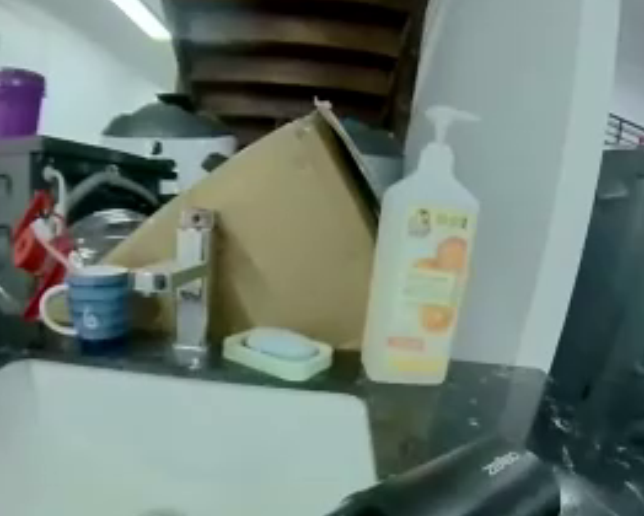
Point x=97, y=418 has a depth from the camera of 295 mm.
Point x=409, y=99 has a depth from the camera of 2447 mm.
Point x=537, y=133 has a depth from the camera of 796 mm.
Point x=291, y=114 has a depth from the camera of 2427 mm.
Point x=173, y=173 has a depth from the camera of 1310 mm.
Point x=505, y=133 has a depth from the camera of 981 mm.
